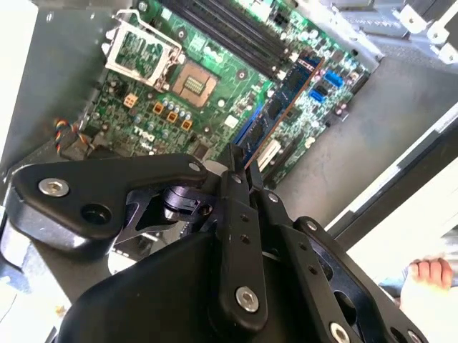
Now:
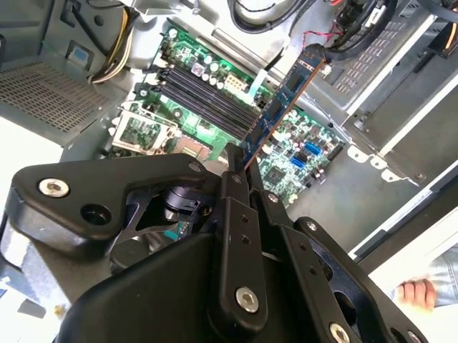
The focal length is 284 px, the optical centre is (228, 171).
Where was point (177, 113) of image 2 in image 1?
[181, 34]
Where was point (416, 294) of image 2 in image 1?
[431, 272]
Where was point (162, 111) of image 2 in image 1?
[163, 30]
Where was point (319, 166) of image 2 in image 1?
[340, 102]
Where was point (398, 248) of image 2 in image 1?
[454, 155]
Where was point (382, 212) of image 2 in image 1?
[426, 126]
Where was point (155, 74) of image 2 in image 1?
out of view
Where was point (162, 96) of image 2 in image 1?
[164, 10]
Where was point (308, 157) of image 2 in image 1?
[329, 91]
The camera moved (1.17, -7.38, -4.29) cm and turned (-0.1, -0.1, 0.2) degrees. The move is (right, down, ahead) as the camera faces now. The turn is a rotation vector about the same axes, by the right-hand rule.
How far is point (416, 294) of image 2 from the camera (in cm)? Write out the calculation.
Same point in image 1: (431, 272)
Lens distortion: small
With the camera's turn undone = (431, 272) rotated by (0.1, 0.1, -0.2) degrees = (432, 271)
Shift in y = 271 - 294 = -23 px
Pixels from centre = 271 - 171 = 100 px
Depth = (focal length * move down - pixels from centre * move ahead) / shift = (284 * (-7.38) - 100 * (-4.29)) / (-23) = (-2095.92 - (-429)) / (-23) = -1666.92 / (-23) = 72.5 cm
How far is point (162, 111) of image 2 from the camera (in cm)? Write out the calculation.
Same point in image 1: (163, 30)
Lens distortion: small
With the camera's turn undone = (163, 30) rotated by (0.1, 0.1, -0.2) degrees = (163, 30)
Shift in y = 30 - 111 = -81 px
Pixels from centre = 30 - 171 = -141 px
Depth = (focal length * move down - pixels from centre * move ahead) / shift = (284 * (-7.38) - (-141) * (-4.29)) / (-81) = (-2095.92 - 604.89) / (-81) = -2700.81 / (-81) = 33.3 cm
